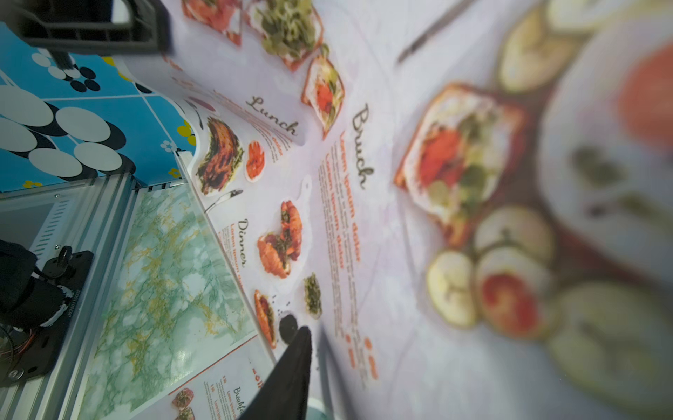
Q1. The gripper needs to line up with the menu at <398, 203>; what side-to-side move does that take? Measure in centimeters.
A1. 1.4 cm right

